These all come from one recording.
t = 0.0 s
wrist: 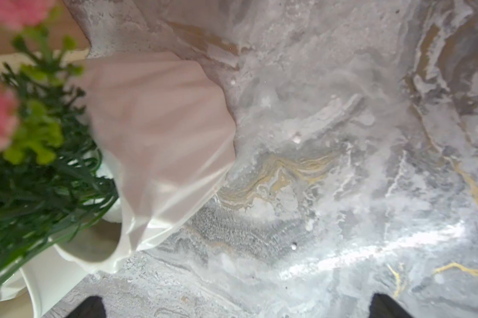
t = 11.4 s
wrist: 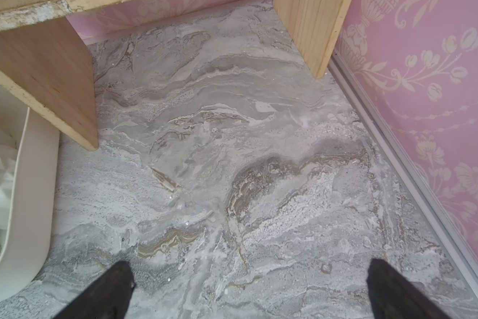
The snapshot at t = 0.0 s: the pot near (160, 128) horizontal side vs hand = Left
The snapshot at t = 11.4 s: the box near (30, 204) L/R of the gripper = Left
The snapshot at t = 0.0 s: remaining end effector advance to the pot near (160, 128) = 4.6 cm
